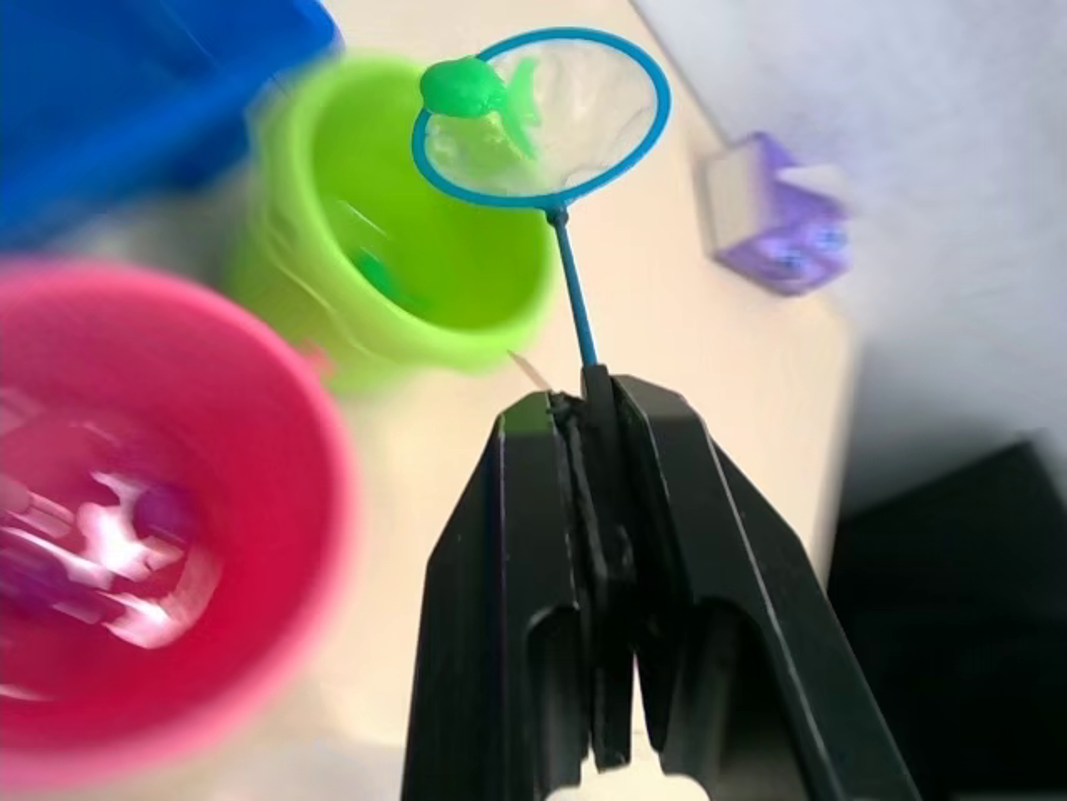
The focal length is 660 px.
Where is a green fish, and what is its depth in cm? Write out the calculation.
Location: (464, 87)
Endpoints: (425, 107), (536, 107)
Size in the image = 536 − 425 = 111 px
Physical size ≈ 3.3 cm
Depth = focal length × physical size / size in the image = 660 × 3.3 / 111 = 19.6 cm
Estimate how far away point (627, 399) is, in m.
0.082
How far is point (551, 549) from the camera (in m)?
0.060
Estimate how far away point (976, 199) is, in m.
0.593
